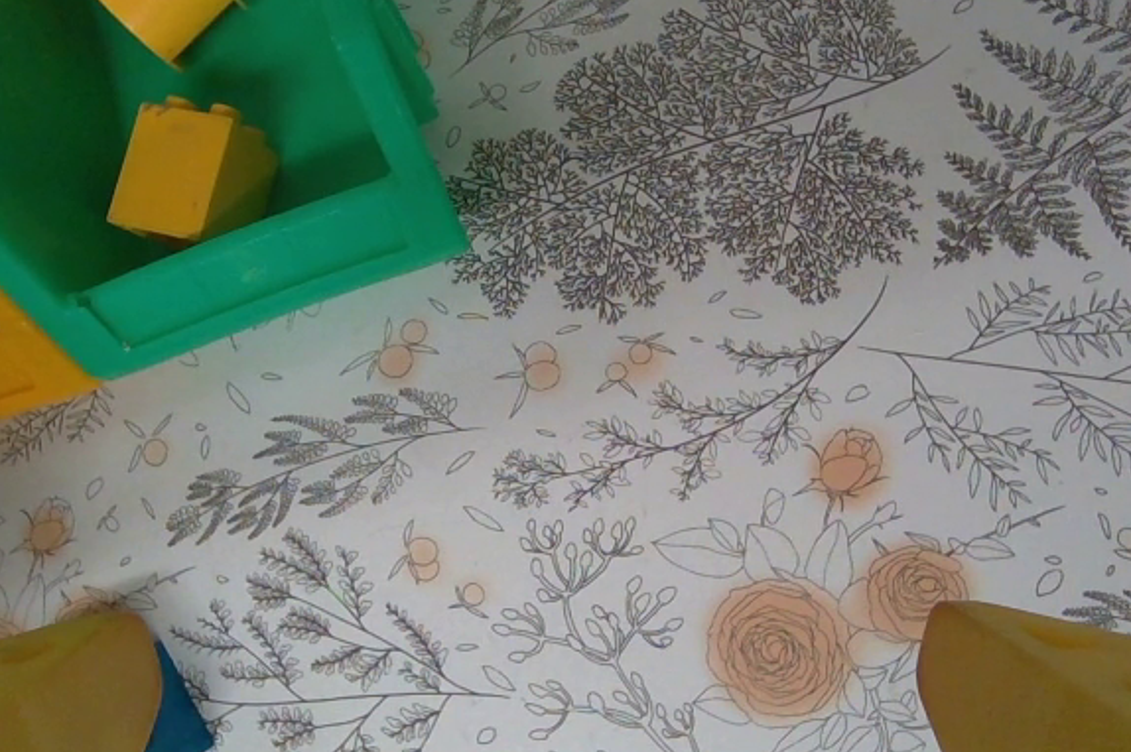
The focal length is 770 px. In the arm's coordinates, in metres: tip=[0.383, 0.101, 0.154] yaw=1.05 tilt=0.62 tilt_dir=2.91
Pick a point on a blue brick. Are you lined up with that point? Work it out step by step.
Blue brick: pixel (180, 743)
Spot straight below the gripper: (628, 546)
Offset right in the picture ≈ -0.137 m
Offset up in the picture ≈ -0.058 m
Picture right, in the arm's axes = (cos(yaw), sin(yaw)) = (cos(1.05), sin(1.05)) = (0.498, 0.867)
Picture up, in the arm's axes = (-sin(yaw), cos(yaw)) = (-0.867, 0.498)
Move = offset right × picture right + offset up × picture up = -0.137 × (0.498, 0.867) + (-0.058) × (-0.867, 0.498) = (-0.018, -0.148) m
New position = tip + move = (0.383, 0.101) + (-0.018, -0.148) = (0.365, -0.047) m
Length of the move = √((-0.018)² + (-0.148)²) = 0.149 m
Lined up (within 0.02 m)? 0.149 ≥ 0.02, so no
